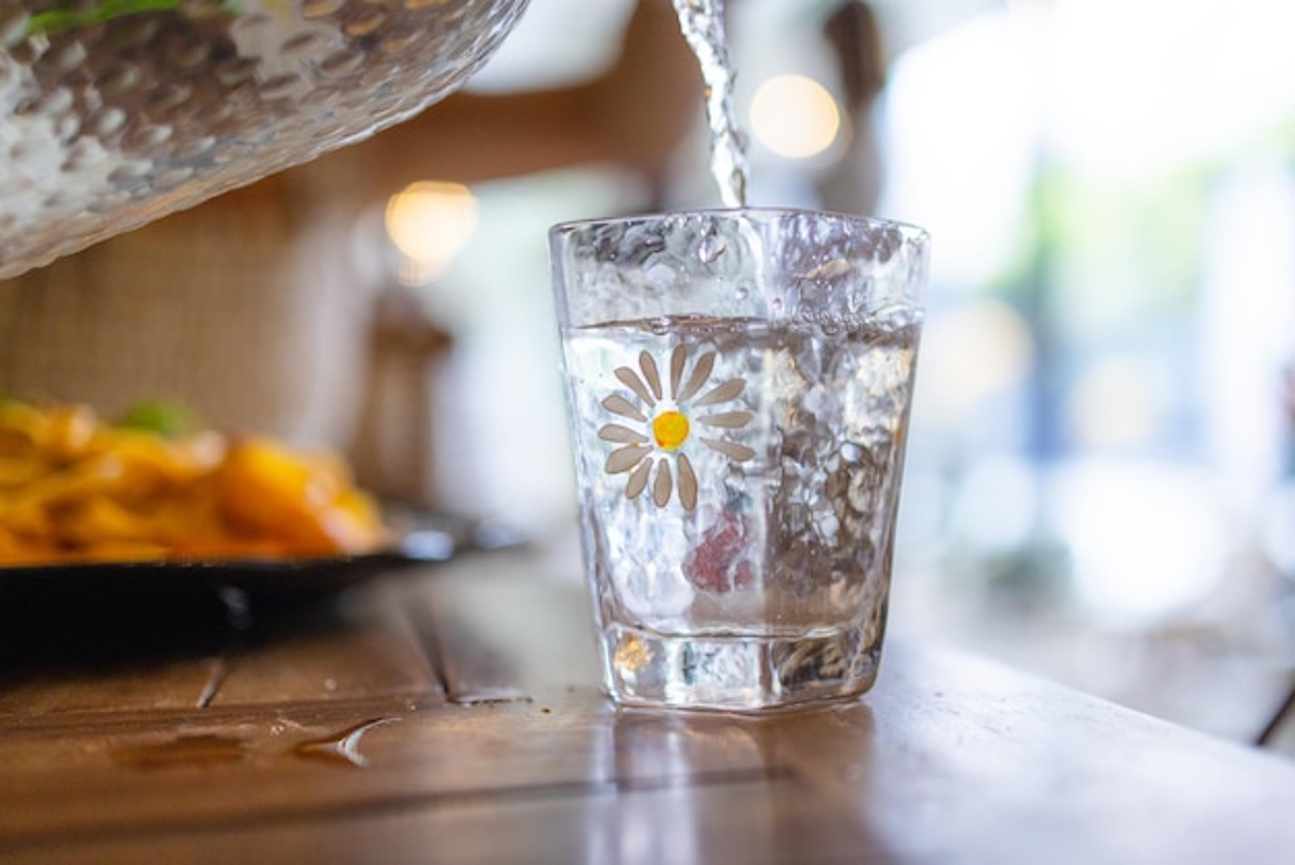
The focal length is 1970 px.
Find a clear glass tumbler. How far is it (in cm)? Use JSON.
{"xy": [737, 445], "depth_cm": 38.7}
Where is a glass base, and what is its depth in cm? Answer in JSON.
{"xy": [739, 669], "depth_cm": 38.7}
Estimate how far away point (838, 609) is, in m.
0.40
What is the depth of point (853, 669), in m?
0.40
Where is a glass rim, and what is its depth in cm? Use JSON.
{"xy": [735, 214], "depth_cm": 38.4}
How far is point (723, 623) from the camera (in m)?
0.39
